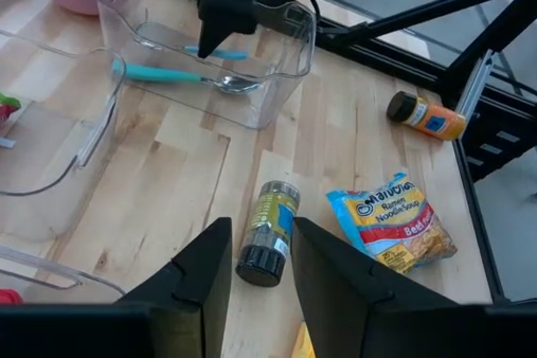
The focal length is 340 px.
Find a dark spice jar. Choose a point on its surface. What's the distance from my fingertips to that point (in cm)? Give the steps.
Where the fingertips would meet: pixel (264, 230), depth ≈ 11.0 cm
Dark spice jar: pixel (269, 231), depth ≈ 33.0 cm
Ahead = object depth - fingertip depth = 33.0 - 11.0 = 22.0 cm
Right of the fingertips ≈ 2.5 cm
Down from the fingertips ≈ 3.9 cm
Total distance = sqrt(ahead^2 + right^2 + down^2) = sqrt(22.0^2 + 2.5^2 + 3.9^2) = 22.5 cm
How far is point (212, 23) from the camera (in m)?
0.36
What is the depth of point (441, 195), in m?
0.49
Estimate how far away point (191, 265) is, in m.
0.07
